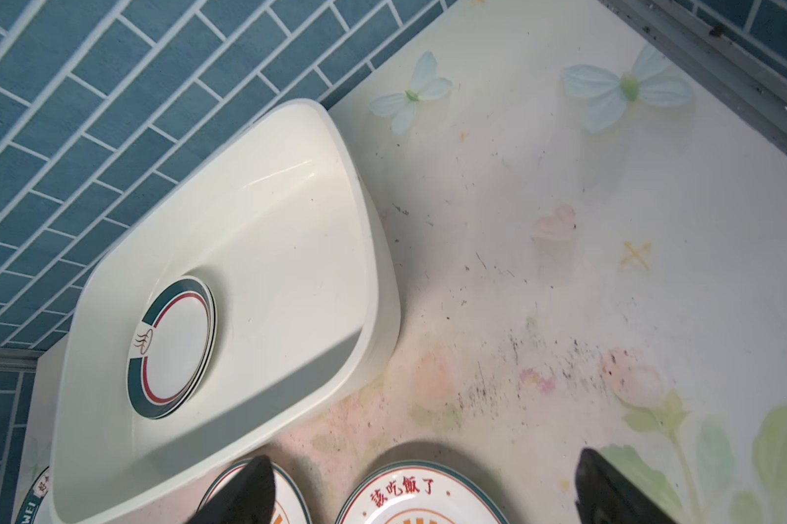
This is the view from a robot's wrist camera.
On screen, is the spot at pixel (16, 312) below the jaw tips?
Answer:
No.
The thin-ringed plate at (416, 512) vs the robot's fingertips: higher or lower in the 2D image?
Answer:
In the 2D image, the thin-ringed plate at (416, 512) appears lower than the robot's fingertips.
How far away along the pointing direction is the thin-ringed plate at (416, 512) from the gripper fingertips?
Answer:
10.6 centimetres in the pointing direction.
